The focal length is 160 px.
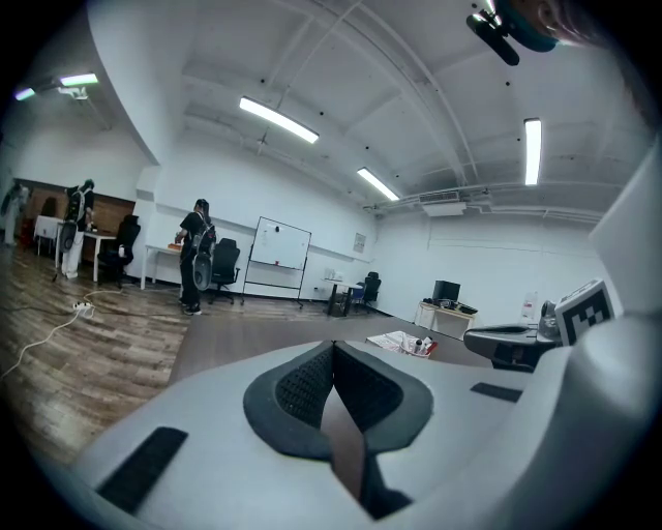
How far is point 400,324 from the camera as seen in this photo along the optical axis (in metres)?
0.938

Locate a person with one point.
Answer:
(190, 254)

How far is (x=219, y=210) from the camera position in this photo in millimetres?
2498

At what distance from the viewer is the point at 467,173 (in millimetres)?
2280

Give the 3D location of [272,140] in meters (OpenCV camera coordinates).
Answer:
(-1.192, -2.454, 2.507)

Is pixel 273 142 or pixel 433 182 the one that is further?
pixel 433 182

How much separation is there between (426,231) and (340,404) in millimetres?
4450

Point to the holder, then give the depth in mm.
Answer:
[418,345], 347 mm

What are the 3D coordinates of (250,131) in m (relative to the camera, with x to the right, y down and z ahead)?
(-1.558, -2.516, 2.243)

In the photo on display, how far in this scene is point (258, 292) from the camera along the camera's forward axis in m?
3.103

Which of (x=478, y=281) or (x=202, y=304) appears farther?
(x=478, y=281)

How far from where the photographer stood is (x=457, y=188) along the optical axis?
2.340m

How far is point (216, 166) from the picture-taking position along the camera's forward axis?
7.565 ft

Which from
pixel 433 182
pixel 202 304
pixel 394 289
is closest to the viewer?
pixel 202 304

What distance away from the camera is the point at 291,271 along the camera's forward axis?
3.451 meters

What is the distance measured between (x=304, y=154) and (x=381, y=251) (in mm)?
3419

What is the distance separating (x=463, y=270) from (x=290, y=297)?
13.299 feet

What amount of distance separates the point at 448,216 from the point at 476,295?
2.017 m

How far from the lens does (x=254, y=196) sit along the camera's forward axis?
112.02 inches
